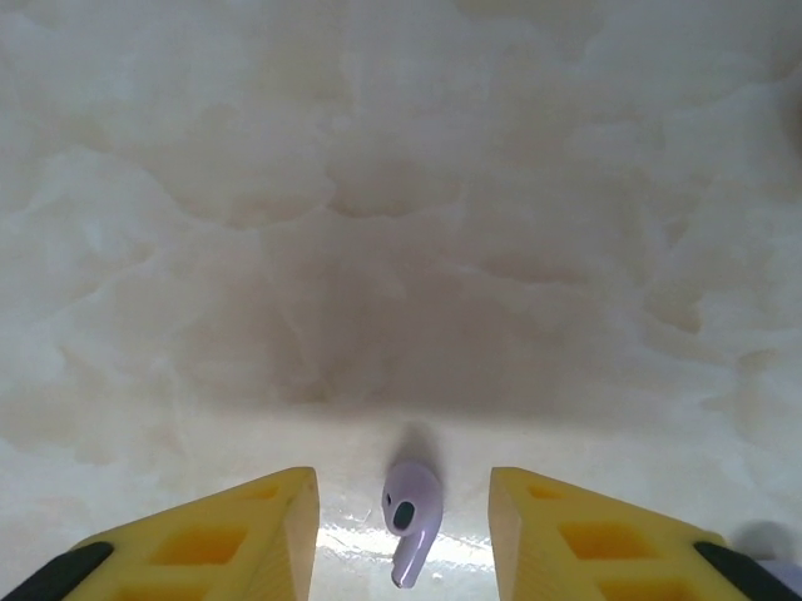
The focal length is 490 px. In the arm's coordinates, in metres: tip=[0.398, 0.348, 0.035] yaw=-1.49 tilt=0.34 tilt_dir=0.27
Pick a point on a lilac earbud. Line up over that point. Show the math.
Lilac earbud: at (414, 491)
Where the gripper would land: (410, 443)
Error right in the image ≈ 0.002 m
Error up in the image ≈ -0.006 m
Image right, in the arm's axes = (cos(yaw), sin(yaw)) = (cos(-1.49), sin(-1.49)) = (0.081, -0.997)
Image up, in the arm's axes = (-sin(yaw), cos(yaw)) = (0.997, 0.081)
Move = error right × image right + error up × image up = 0.002 × (0.081, -0.997) + (-0.006) × (0.997, 0.081) = (-0.006, -0.002) m
Goal = tip + move = (0.398, 0.348) + (-0.006, -0.002) = (0.392, 0.346) m
Length of the move = √((-0.006)² + (-0.002)²) = 0.006 m
Lined up before moving (within 0.02 m)? 0.006 < 0.02, so yes
